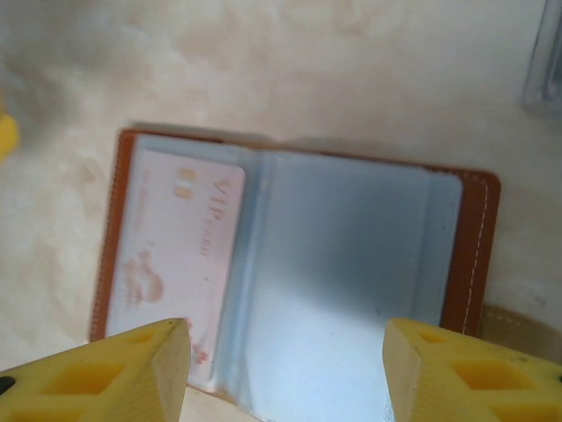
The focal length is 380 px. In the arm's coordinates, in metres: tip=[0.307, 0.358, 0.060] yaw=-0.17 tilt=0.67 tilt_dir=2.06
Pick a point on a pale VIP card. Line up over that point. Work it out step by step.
Pale VIP card: at (172, 266)
Spot straight below the gripper: (337, 303)
Offset right in the picture: about -0.069 m
Offset up in the picture: about 0.008 m
Picture right, in the arm's axes = (cos(yaw), sin(yaw)) = (cos(-0.17), sin(-0.17)) = (0.986, -0.169)
Picture up, in the arm's axes = (-sin(yaw), cos(yaw)) = (0.169, 0.986)
Move = offset right * picture right + offset up * picture up = -0.069 * (0.986, -0.169) + 0.008 * (0.169, 0.986) = (-0.067, 0.020) m
New position = tip + move = (0.307, 0.358) + (-0.067, 0.020) = (0.240, 0.378) m
Distance to move = sqrt((-0.067)^2 + 0.020^2) = 0.070 m
Already lined up (within 0.02 m)? 0.070 >= 0.02, so no
